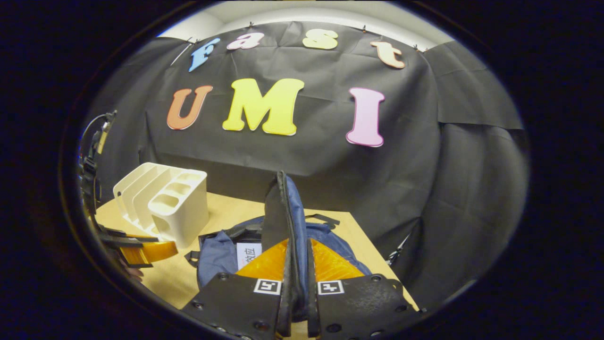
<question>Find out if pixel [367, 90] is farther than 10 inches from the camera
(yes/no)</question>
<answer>Yes.</answer>
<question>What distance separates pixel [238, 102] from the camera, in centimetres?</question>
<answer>58.6 centimetres.</answer>
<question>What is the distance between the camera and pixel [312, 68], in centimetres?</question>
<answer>53.7 centimetres.</answer>
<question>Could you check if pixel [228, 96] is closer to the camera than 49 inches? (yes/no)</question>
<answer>Yes.</answer>
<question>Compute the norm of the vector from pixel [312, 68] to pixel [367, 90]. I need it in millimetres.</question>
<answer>286 millimetres.</answer>
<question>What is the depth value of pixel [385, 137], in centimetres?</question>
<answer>57.8 centimetres.</answer>
